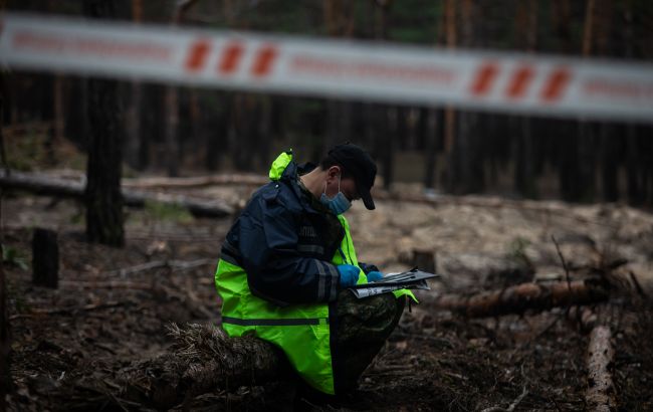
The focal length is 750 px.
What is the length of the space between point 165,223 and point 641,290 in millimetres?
7012

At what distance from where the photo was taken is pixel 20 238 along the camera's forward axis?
902 cm

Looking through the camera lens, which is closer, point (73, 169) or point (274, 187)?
point (274, 187)

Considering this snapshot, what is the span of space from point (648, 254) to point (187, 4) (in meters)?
12.3

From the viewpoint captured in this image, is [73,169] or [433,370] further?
[73,169]

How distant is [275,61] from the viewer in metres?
9.82

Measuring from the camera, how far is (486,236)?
12.8m

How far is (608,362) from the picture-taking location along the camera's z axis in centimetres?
518

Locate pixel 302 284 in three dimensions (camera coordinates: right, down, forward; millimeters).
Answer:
(-123, 412, 3936)

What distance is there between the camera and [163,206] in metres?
12.1

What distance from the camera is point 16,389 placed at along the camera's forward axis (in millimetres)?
3326

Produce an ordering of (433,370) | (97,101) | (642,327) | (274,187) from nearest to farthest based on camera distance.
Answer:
(274,187)
(433,370)
(642,327)
(97,101)

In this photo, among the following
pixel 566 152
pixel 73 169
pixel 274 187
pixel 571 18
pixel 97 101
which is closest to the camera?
pixel 274 187

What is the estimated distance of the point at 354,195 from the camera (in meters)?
4.30

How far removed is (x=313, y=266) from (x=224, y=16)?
56.1 feet

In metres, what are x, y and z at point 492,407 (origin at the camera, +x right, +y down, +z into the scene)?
(0.98, 1.19, 4.43)

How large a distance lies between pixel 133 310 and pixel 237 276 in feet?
9.81

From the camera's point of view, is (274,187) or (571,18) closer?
(274,187)

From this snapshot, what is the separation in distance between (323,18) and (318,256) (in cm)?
2589

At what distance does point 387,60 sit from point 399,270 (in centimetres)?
267

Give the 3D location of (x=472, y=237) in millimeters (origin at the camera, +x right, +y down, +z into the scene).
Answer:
(2469, 534, 12711)

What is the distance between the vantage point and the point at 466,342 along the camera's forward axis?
6141 mm

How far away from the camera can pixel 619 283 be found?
23.4ft
